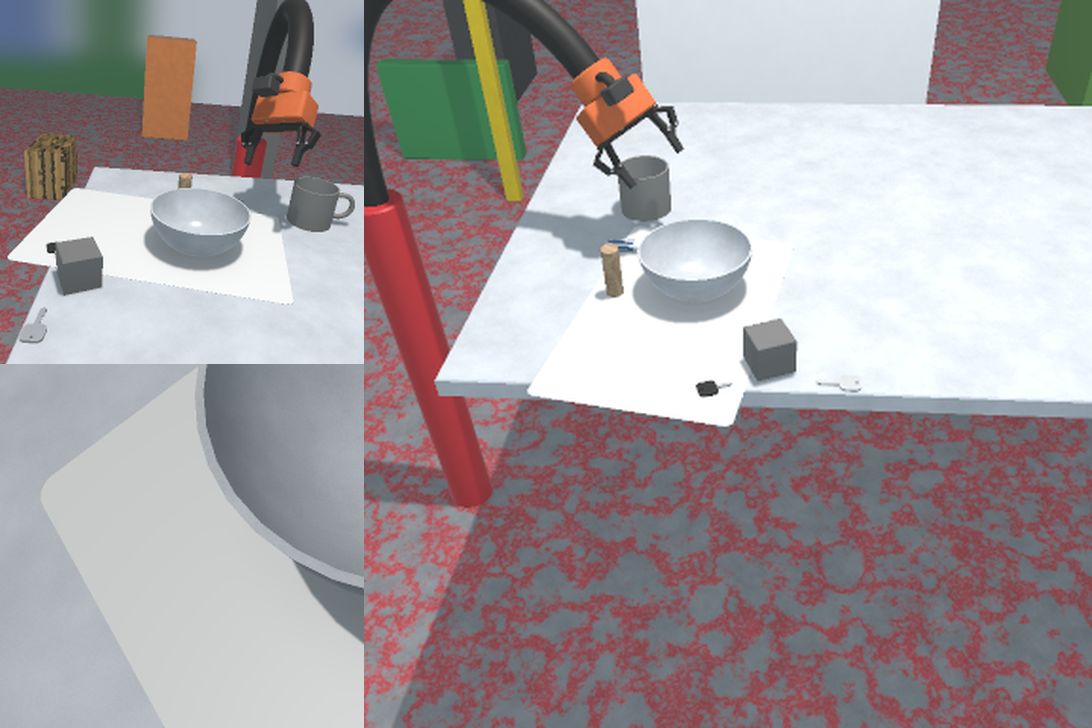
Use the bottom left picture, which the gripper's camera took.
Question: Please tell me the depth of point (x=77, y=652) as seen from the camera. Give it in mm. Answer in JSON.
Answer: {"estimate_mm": 291}

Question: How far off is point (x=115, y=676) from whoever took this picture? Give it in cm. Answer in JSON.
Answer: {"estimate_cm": 27.9}

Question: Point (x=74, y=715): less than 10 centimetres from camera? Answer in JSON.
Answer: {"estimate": false}

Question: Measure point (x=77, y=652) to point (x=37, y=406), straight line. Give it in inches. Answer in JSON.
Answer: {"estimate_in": 5.2}

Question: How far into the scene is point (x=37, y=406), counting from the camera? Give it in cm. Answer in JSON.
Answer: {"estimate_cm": 35.8}

